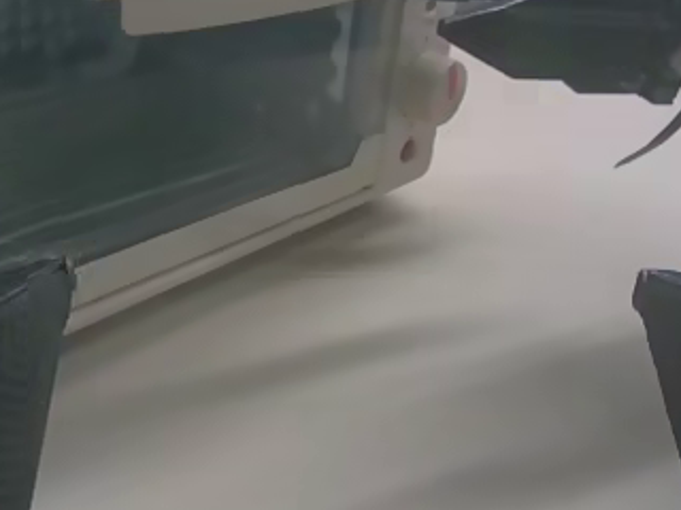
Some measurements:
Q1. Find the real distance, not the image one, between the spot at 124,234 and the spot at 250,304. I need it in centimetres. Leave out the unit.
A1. 7.2

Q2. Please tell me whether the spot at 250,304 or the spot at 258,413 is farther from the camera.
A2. spot at 250,304

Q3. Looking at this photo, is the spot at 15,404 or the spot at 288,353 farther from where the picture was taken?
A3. spot at 288,353

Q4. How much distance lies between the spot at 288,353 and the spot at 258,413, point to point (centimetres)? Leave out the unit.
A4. 3.9

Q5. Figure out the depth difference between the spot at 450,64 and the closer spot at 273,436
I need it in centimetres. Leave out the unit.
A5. 8.7

